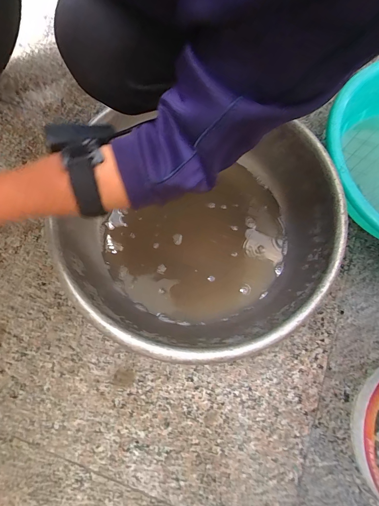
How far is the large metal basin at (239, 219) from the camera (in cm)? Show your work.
Edge pixels: (71, 298), (342, 189)
True size ≈ 41.2 cm
Apparent size = √((342 − 71)² + (298 − 189)²) = 292 px
Focal length ≈ 270 px
Distance from the camera = focal length × true size / apparent size = 270 × 41.2 / 292 = 38.1 cm
